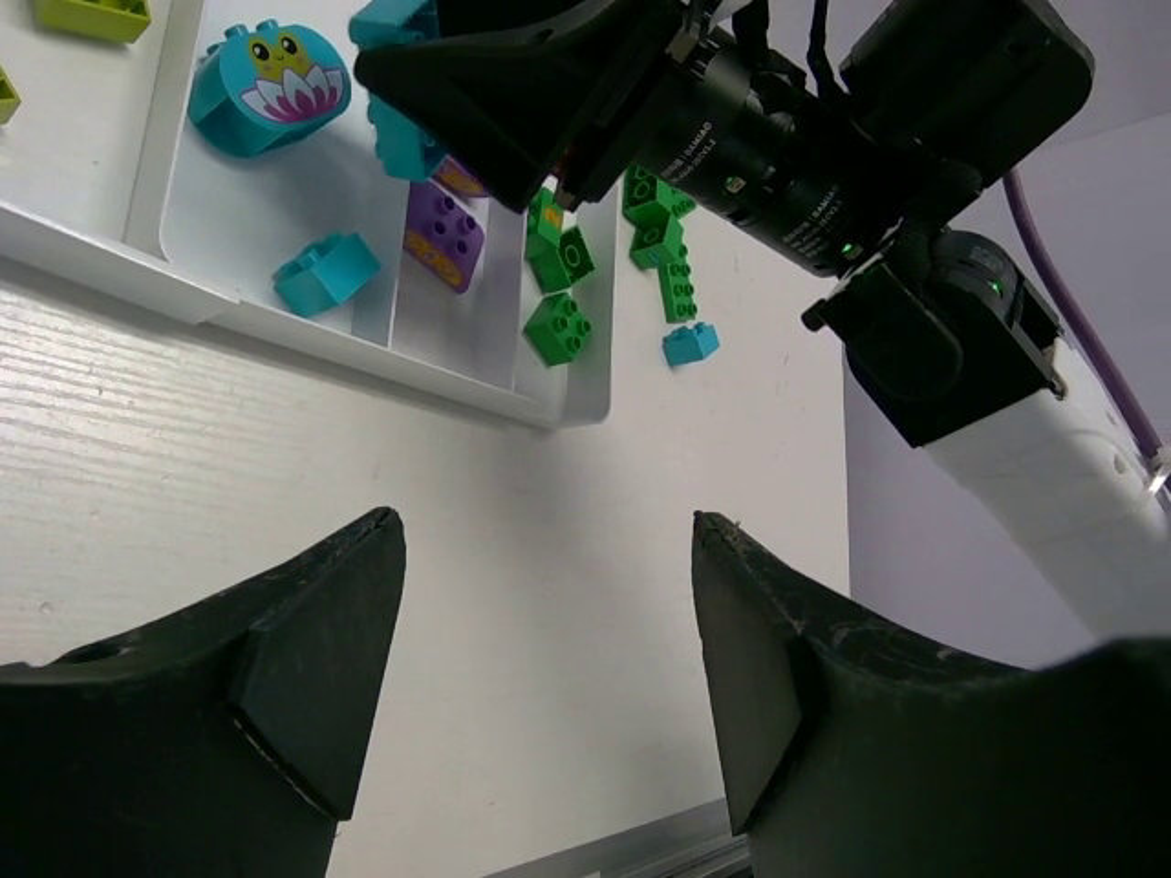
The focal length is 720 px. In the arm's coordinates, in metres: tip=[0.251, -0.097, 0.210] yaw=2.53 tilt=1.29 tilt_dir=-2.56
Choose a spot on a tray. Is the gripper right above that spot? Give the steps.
Tray: pixel (119, 202)
Going straight down, the gripper lands at: (149, 559)
Gap right in the picture ≈ -0.031 m
Gap up in the picture ≈ 0.133 m
Picture right, in the arm's axes = (cos(yaw), sin(yaw)) = (cos(2.53), sin(2.53)) = (-0.819, 0.574)
Picture up, in the arm's axes = (-sin(yaw), cos(yaw)) = (-0.574, -0.819)
Move = gap right * picture right + gap up * picture up = -0.031 * (-0.819, 0.574) + 0.133 * (-0.574, -0.819) = (-0.051, -0.127) m
Target = tip + move = (0.251, -0.097) + (-0.051, -0.127) = (0.200, -0.224) m
Distance to move = sqrt((-0.051)^2 + (-0.127)^2) = 0.137 m
Lined up (within 0.02 m)? 0.137 >= 0.02, so no
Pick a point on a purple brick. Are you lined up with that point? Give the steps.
Purple brick: pixel (445, 236)
Going straight down, the gripper lands at: (149, 559)
Gap right in the picture ≈ 0.110 m
Gap up in the picture ≈ 0.170 m
Picture right, in the arm's axes = (cos(yaw), sin(yaw)) = (cos(2.53), sin(2.53)) = (-0.819, 0.574)
Picture up, in the arm's axes = (-sin(yaw), cos(yaw)) = (-0.574, -0.819)
Move = gap right * picture right + gap up * picture up = 0.110 * (-0.819, 0.574) + 0.170 * (-0.574, -0.819) = (-0.188, -0.076) m
Target = tip + move = (0.251, -0.097) + (-0.188, -0.076) = (0.063, -0.173) m
Distance to move = sqrt((-0.188)^2 + (-0.076)^2) = 0.203 m
Lined up (within 0.02 m)? 0.203 >= 0.02, so no
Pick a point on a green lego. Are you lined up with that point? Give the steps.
Green lego: pixel (558, 330)
Going straight down, the gripper lands at: (149, 559)
Gap right in the picture ≈ 0.199 m
Gap up in the picture ≈ 0.146 m
Picture right, in the arm's axes = (cos(yaw), sin(yaw)) = (cos(2.53), sin(2.53)) = (-0.819, 0.574)
Picture up, in the arm's axes = (-sin(yaw), cos(yaw)) = (-0.574, -0.819)
Move = gap right * picture right + gap up * picture up = 0.199 * (-0.819, 0.574) + 0.146 * (-0.574, -0.819) = (-0.247, -0.005) m
Target = tip + move = (0.251, -0.097) + (-0.247, -0.005) = (0.004, -0.102) m
Distance to move = sqrt((-0.247)^2 + (-0.005)^2) = 0.247 m
Lined up (within 0.02 m)? 0.247 >= 0.02, so no
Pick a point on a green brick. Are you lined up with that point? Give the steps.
Green brick: pixel (655, 246)
Going straight down, the gripper lands at: (149, 559)
Gap right in the picture ≈ 0.304 m
Gap up in the picture ≈ 0.245 m
Picture right, in the arm's axes = (cos(yaw), sin(yaw)) = (cos(2.53), sin(2.53)) = (-0.819, 0.574)
Picture up, in the arm's axes = (-sin(yaw), cos(yaw)) = (-0.574, -0.819)
Move = gap right * picture right + gap up * picture up = 0.304 * (-0.819, 0.574) + 0.245 * (-0.574, -0.819) = (-0.390, -0.026) m
Target = tip + move = (0.251, -0.097) + (-0.390, -0.026) = (-0.139, -0.123) m
Distance to move = sqrt((-0.390)^2 + (-0.026)^2) = 0.391 m
Lined up (within 0.02 m)? 0.391 >= 0.02, so no
